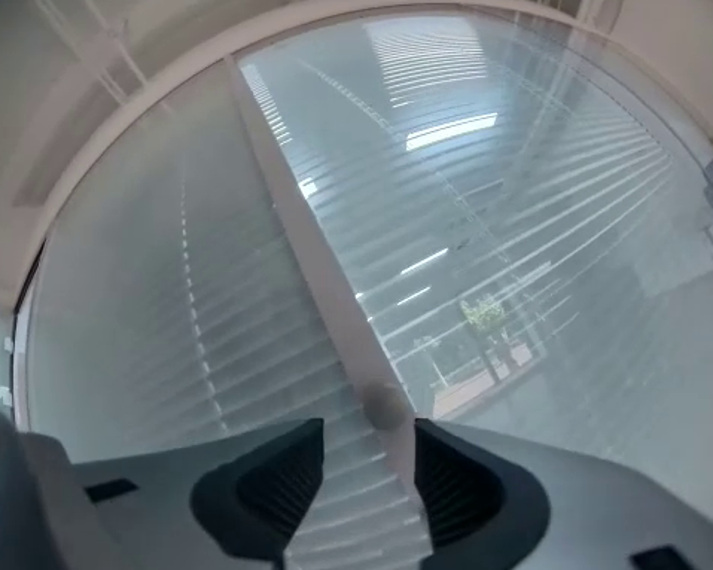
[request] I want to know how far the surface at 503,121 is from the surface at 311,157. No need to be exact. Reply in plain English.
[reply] The surface at 311,157 lies at a distance from the surface at 503,121 of about 13 inches.
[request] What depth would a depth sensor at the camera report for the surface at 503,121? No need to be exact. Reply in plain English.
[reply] The surface at 503,121 sits 12 inches from the camera.
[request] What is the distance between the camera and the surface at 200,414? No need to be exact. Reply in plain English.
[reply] From the viewpoint of this photo, the surface at 200,414 is 8 inches away.
